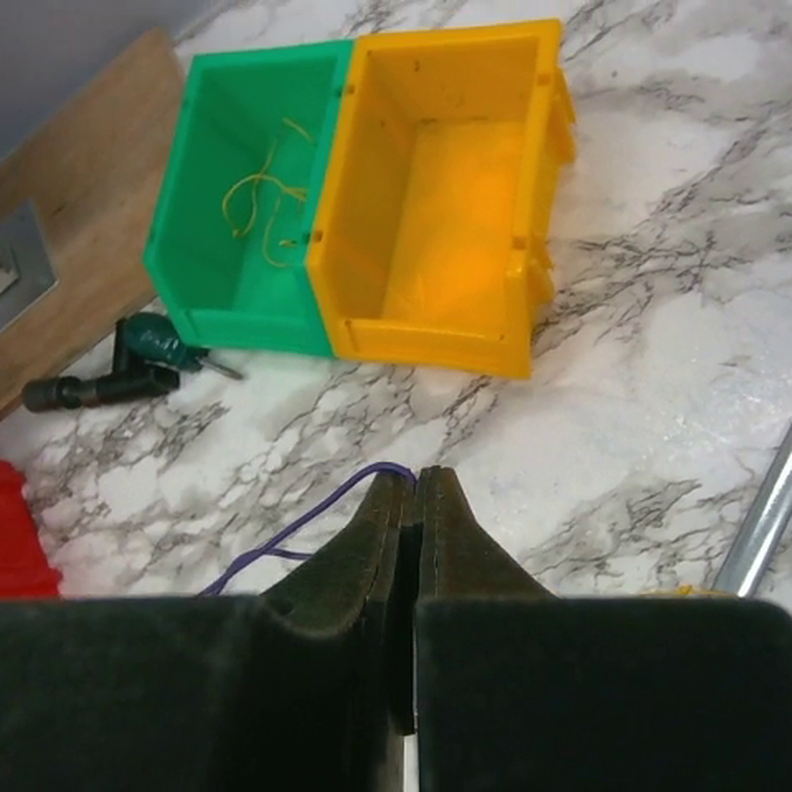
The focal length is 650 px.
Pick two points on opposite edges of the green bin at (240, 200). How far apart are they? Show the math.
True size: about 18.2 cm
Edge pixels: (234, 345), (255, 51)
Apparent size = sqrt((255 - 234)^2 + (345 - 51)^2) = 295 px
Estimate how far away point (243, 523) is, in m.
0.428
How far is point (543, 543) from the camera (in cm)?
35.8
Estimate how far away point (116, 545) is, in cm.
46.2
